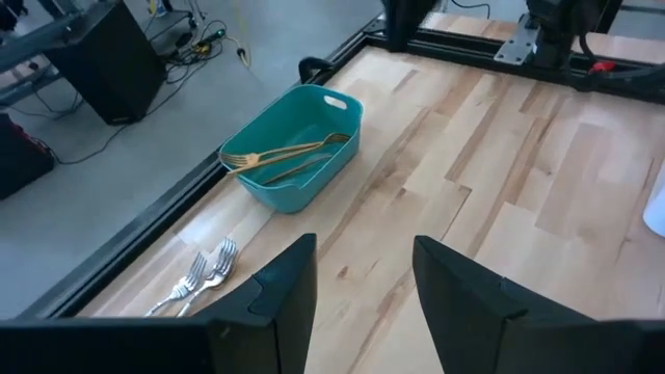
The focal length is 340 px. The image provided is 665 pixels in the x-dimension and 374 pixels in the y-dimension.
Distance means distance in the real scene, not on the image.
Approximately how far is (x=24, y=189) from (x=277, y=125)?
2334mm

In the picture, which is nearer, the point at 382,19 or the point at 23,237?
the point at 382,19

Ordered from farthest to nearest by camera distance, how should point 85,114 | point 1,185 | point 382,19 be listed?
point 85,114
point 1,185
point 382,19

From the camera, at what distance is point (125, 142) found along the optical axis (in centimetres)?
220.5

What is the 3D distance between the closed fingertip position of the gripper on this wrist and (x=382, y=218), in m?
0.361

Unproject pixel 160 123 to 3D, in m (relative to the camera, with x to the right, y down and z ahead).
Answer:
(-1.210, -0.467, 2.317)

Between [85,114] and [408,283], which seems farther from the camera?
[85,114]

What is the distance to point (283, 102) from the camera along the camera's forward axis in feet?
1.818

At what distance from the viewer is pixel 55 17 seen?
7.853ft

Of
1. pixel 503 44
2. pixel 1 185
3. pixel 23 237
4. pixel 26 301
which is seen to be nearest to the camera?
pixel 503 44

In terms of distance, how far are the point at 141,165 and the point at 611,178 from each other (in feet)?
7.300

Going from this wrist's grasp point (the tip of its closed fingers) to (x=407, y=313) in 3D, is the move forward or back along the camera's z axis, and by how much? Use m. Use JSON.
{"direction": "forward", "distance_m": 0.271}

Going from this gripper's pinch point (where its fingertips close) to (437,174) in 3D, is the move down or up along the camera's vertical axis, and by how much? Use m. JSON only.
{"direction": "up", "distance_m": 0.044}

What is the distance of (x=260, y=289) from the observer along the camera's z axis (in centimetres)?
6.9

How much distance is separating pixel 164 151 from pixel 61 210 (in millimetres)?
633

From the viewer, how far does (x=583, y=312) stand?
0.350 meters

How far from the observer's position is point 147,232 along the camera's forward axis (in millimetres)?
509

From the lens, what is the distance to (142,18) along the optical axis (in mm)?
3288

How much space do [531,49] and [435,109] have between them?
21.5cm

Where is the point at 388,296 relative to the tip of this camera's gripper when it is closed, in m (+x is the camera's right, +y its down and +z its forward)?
(0.052, 0.106, 0.288)

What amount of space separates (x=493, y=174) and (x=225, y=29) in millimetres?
3343

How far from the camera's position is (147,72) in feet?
8.233

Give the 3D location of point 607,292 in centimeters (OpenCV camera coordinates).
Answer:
(29.2, 10.9, 35.7)

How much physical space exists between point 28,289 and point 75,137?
3.854 ft

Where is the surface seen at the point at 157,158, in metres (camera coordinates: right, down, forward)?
(-1.098, -0.198, 2.066)

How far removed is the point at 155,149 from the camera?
213.1cm

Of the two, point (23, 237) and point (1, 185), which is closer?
point (23, 237)
